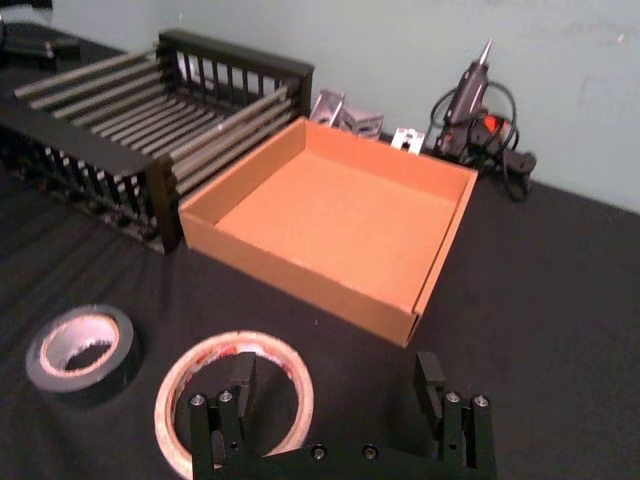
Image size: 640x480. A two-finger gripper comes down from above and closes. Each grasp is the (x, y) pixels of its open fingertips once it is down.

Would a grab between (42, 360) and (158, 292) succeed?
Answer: No

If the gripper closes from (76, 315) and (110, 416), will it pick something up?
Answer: Yes

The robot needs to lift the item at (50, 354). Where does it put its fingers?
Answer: [[20, 403], [151, 325]]

